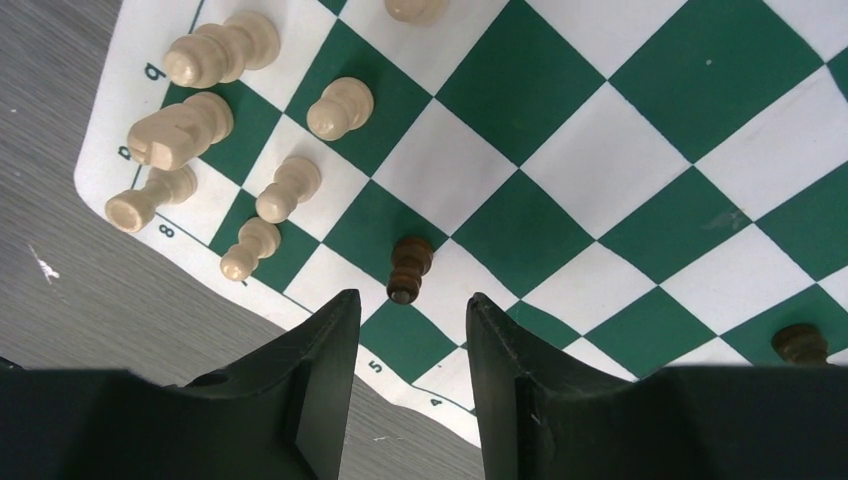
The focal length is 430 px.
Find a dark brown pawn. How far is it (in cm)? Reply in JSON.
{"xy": [413, 250], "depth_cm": 16.2}
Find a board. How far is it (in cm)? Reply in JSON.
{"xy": [599, 142], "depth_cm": 13.7}
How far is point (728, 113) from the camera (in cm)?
12.6
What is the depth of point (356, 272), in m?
0.18
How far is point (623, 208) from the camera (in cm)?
14.8
